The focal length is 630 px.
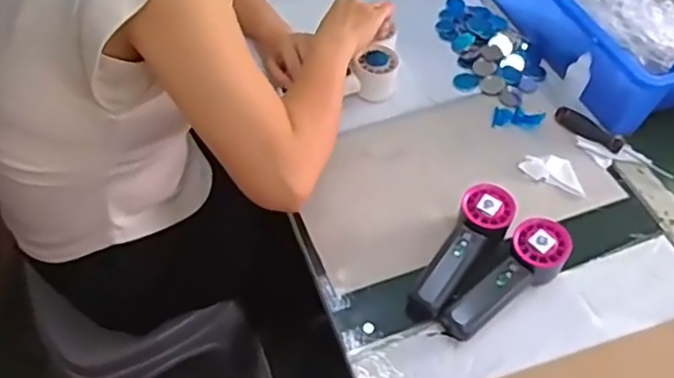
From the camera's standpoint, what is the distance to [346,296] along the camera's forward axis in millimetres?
655

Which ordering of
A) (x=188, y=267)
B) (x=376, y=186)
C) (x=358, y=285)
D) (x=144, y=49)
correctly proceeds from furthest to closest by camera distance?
(x=188, y=267), (x=376, y=186), (x=358, y=285), (x=144, y=49)

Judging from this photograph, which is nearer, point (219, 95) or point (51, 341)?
point (219, 95)

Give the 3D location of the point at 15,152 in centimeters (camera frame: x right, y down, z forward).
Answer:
(-34.8, -4.0, 68.1)

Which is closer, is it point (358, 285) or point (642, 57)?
point (358, 285)

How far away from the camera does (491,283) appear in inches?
25.35

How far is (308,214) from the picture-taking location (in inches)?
27.56

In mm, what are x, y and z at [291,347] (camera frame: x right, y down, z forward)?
(-85, 296, 1175)

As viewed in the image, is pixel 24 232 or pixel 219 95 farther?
pixel 24 232

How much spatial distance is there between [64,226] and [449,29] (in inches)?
23.47

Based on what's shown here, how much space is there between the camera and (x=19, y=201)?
72.4cm

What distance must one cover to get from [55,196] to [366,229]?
1.153ft

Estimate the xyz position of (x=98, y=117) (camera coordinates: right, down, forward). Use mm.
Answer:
(-250, -75, 659)

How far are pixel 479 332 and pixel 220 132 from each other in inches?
12.88

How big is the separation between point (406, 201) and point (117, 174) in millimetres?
331

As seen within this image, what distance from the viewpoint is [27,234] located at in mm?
749

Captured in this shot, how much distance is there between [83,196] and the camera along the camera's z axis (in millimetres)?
704

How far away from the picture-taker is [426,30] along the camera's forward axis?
0.938m

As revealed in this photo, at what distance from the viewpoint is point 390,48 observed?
0.841 m

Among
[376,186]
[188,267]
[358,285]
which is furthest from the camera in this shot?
[188,267]

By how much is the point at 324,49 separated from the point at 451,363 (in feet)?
1.197

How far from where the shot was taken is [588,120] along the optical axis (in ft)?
2.677

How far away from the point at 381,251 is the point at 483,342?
143 mm
